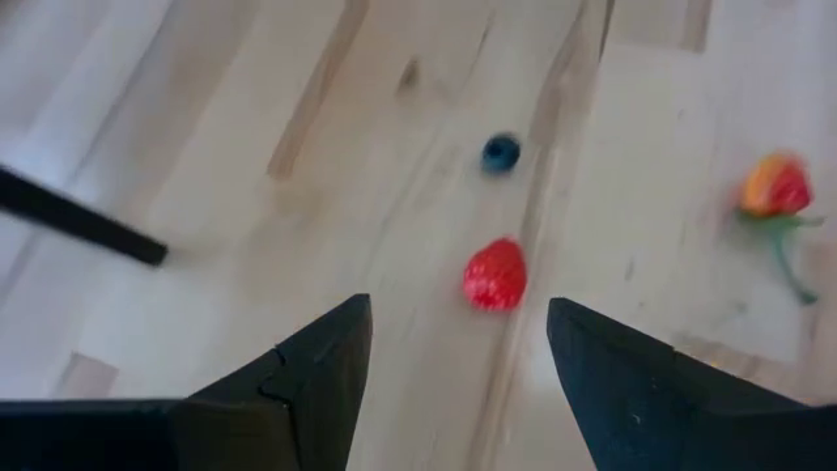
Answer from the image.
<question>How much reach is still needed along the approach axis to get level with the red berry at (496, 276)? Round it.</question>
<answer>Approximately 4 centimetres.</answer>
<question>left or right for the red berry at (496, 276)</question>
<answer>It's right for the red berry at (496, 276).</answer>
